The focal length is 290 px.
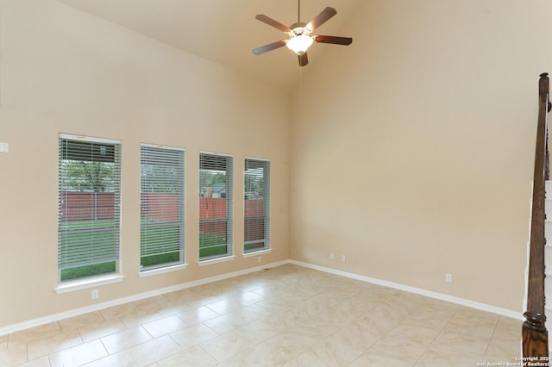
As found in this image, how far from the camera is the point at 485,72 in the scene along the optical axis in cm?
407

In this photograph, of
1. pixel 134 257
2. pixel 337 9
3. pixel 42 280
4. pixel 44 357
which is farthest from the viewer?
pixel 337 9

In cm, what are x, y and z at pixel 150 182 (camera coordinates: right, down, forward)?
(-199, -2, 455)

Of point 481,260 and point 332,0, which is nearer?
point 481,260

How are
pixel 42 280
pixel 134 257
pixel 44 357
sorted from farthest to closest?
pixel 134 257 > pixel 42 280 > pixel 44 357

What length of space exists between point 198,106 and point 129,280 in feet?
9.86

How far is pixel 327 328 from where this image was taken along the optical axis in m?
3.45

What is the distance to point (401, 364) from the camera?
2738 millimetres

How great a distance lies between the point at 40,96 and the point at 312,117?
4580 millimetres

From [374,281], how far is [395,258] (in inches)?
22.8

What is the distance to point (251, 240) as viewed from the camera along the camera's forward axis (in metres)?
6.00

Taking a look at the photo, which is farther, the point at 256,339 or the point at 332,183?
the point at 332,183

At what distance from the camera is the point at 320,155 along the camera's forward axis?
6055 millimetres

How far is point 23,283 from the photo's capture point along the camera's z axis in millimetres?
3424

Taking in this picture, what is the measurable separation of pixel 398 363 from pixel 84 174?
14.5ft

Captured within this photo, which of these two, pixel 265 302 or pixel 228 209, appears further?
pixel 228 209

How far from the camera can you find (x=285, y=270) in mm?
6008

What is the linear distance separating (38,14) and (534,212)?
5.30 m

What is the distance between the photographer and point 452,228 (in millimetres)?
4324

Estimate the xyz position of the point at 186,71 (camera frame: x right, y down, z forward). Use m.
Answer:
(-1.52, -1.91, 4.88)

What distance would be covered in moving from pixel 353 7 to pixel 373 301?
5.15m

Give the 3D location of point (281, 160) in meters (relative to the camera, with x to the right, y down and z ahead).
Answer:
(0.13, -0.52, 6.48)

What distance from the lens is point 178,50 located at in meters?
4.77
